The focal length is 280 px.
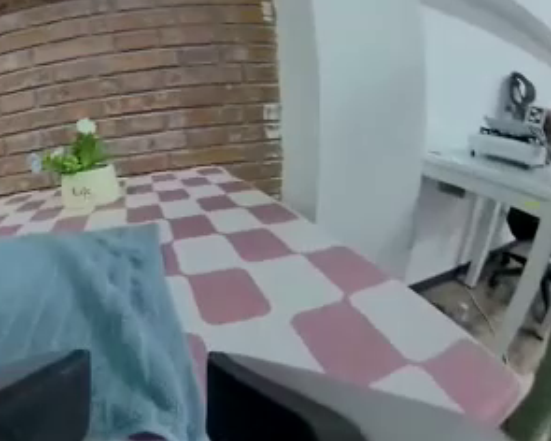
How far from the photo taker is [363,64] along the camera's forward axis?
0.752 metres

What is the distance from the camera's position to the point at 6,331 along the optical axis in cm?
16.0

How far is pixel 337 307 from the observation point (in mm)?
258

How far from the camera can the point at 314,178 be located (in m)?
0.816

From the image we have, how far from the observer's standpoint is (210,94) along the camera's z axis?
77.8 centimetres

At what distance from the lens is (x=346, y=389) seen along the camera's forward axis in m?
0.084

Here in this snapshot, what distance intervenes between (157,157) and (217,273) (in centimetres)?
59.4

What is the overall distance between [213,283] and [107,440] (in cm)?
17.7

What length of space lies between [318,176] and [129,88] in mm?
573

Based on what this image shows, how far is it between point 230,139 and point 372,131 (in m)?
0.411

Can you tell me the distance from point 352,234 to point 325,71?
1.544ft

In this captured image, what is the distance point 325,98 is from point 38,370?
79.1 cm

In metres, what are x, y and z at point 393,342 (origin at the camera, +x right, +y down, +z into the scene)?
(0.095, 0.091, 0.220)

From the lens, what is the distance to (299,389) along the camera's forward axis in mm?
82

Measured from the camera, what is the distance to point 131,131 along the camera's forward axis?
70.2 centimetres

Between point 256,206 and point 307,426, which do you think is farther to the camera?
point 256,206

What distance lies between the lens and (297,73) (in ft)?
2.557

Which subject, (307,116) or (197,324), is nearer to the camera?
(197,324)

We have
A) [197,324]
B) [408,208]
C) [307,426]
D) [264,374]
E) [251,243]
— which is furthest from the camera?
[408,208]

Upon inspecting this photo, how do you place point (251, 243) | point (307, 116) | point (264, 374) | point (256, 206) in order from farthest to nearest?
point (307, 116) → point (256, 206) → point (251, 243) → point (264, 374)

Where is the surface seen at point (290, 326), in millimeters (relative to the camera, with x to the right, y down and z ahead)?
(15, 85, 232)

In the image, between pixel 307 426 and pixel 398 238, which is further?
pixel 398 238

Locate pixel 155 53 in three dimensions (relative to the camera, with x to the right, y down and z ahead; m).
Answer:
(-0.296, -0.474, 0.666)
